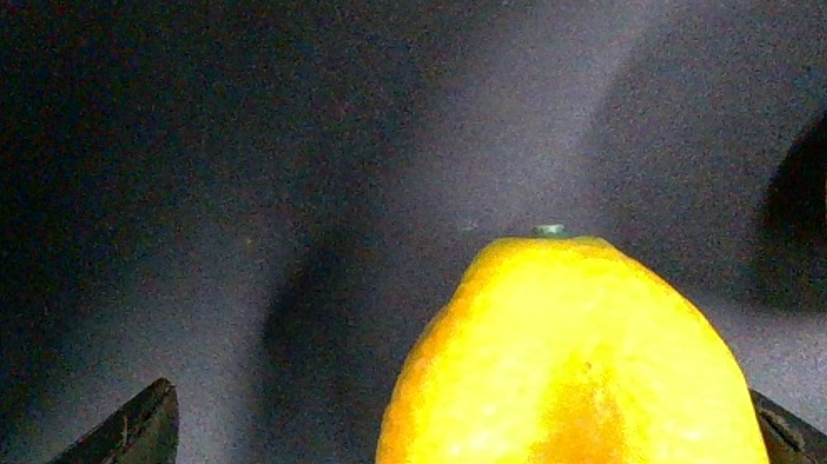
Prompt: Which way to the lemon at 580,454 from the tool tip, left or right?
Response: Right.

